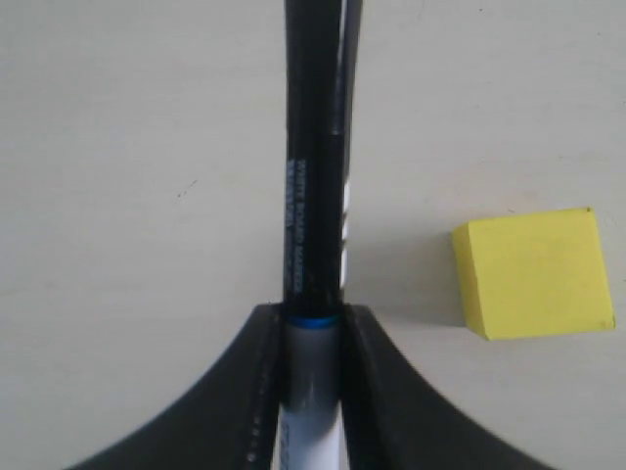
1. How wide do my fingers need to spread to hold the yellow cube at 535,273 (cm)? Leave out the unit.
7.6
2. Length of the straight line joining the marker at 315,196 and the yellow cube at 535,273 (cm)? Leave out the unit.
18.6
